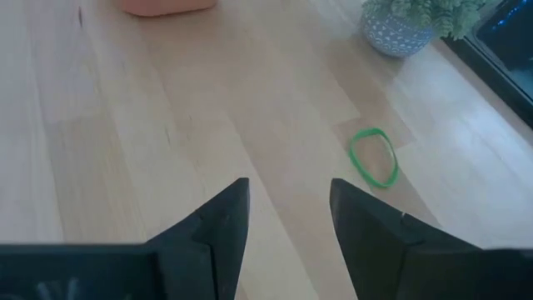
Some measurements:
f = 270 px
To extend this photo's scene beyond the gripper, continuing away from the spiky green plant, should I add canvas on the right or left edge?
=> left
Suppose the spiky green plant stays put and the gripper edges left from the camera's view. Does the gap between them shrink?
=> no
